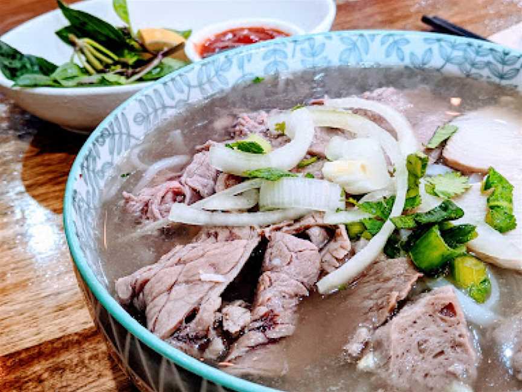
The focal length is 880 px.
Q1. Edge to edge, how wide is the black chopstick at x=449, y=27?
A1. 7 millimetres

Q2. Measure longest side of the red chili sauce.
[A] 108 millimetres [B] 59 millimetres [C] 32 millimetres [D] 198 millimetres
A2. [B] 59 millimetres

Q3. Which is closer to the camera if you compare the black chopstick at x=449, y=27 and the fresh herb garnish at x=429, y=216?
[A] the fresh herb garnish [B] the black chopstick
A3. [A] the fresh herb garnish

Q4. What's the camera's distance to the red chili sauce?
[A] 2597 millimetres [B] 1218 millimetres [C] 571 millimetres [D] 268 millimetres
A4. [C] 571 millimetres

